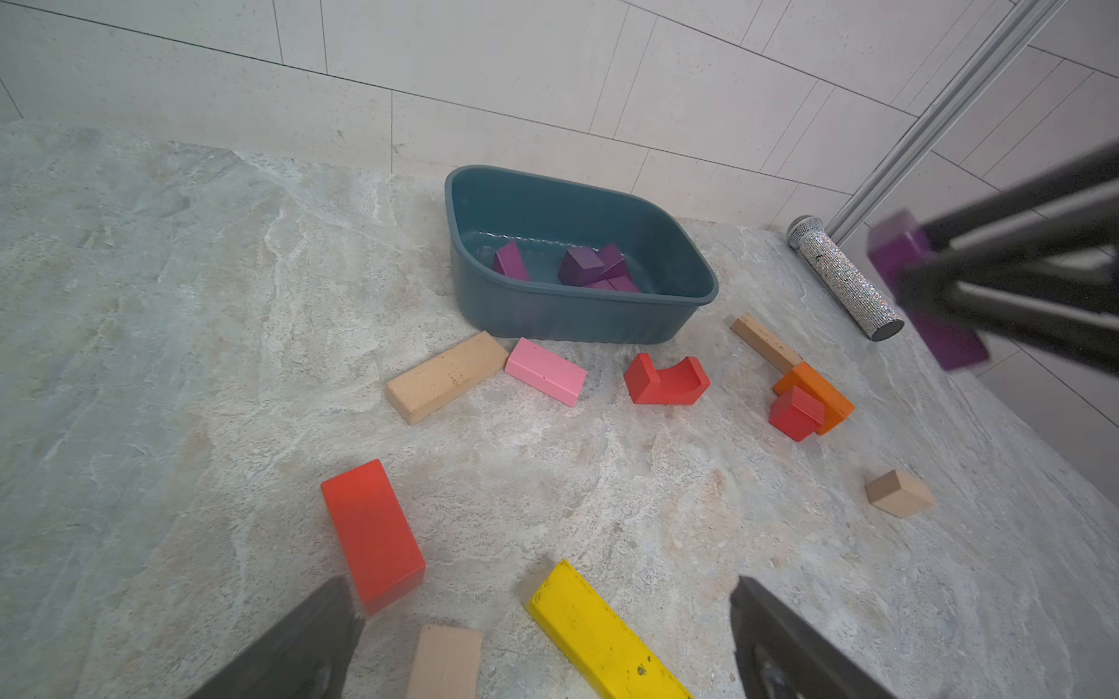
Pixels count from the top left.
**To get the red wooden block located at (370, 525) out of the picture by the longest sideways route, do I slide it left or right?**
right

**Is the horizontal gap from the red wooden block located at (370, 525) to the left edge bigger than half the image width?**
no

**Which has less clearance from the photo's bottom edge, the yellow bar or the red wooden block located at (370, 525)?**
the yellow bar

